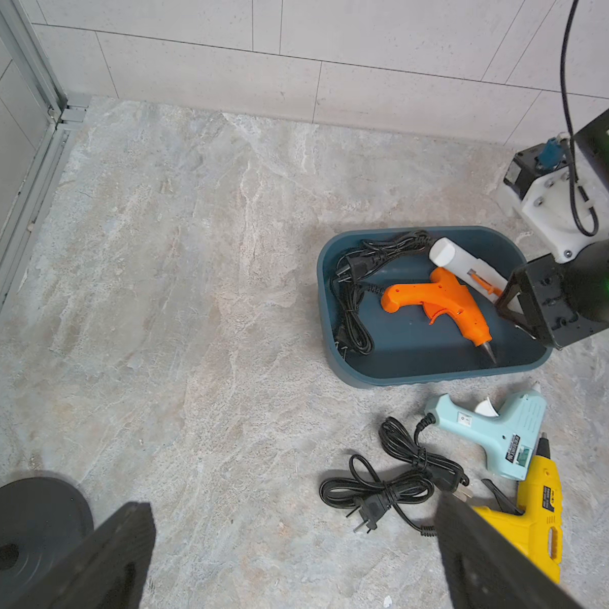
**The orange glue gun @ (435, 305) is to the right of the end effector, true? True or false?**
true

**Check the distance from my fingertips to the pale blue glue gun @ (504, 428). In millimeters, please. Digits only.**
335

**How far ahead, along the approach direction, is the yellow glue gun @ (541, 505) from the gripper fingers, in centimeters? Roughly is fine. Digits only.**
15

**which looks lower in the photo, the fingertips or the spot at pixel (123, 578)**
the spot at pixel (123, 578)

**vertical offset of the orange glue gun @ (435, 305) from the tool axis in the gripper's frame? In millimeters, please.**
down by 81

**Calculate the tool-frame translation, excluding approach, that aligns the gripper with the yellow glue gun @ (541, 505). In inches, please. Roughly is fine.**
right by 9 and down by 8

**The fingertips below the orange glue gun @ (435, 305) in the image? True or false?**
true

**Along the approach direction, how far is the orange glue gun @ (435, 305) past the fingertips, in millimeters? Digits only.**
305

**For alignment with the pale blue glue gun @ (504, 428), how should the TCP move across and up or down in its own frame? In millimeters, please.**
right by 212 and down by 162

